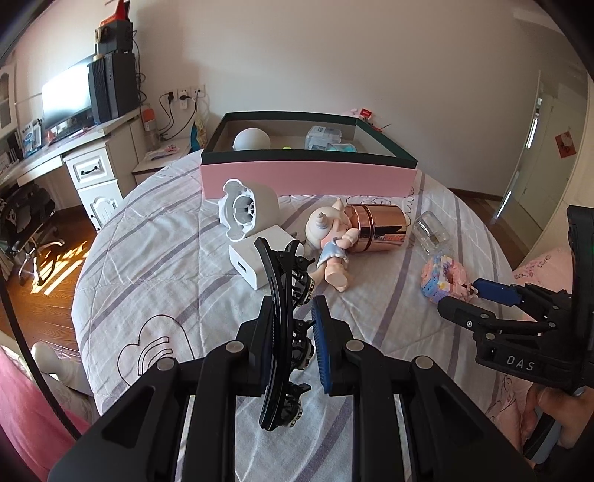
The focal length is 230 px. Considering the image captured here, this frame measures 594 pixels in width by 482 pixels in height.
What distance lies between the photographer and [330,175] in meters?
0.266

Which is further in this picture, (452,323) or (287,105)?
(287,105)

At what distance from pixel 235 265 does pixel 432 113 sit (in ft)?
6.334

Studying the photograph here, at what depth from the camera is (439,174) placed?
1742 mm

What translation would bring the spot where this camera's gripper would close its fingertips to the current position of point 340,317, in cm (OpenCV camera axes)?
(3.6, 1.9, 2.8)

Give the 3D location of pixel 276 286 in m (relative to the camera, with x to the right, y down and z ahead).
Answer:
(-0.007, 0.019, 0.101)

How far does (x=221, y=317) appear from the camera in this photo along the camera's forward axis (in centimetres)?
15.2

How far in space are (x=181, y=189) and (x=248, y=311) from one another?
0.204m

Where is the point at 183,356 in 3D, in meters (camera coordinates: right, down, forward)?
(-0.072, 0.075, 0.126)

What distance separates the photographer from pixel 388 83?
116.6 cm

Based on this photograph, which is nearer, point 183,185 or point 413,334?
point 413,334

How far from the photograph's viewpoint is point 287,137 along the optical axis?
0.435 metres

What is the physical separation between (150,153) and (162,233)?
47.38 inches

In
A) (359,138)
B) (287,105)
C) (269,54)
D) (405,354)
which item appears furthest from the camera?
(287,105)

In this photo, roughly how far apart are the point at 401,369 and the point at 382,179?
10.25 inches

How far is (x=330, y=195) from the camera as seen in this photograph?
0.936 feet

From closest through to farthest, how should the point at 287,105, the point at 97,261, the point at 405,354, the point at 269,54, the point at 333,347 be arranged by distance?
the point at 333,347 → the point at 405,354 → the point at 97,261 → the point at 269,54 → the point at 287,105

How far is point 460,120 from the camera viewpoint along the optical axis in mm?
1366

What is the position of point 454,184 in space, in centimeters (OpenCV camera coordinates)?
(166.5, -60.8, 184.7)

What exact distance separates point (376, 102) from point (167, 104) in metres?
1.343

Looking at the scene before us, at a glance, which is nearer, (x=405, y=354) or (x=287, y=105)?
(x=405, y=354)

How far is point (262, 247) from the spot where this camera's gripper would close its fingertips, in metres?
0.039

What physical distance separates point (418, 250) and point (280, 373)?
198mm

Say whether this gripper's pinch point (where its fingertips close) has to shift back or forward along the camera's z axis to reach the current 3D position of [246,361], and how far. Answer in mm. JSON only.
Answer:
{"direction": "back", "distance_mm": 58}

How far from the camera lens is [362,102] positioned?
1.259m

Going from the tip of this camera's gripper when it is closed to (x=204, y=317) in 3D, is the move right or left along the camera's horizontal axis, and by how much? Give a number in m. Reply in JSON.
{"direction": "left", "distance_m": 0.063}

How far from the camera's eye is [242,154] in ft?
0.773
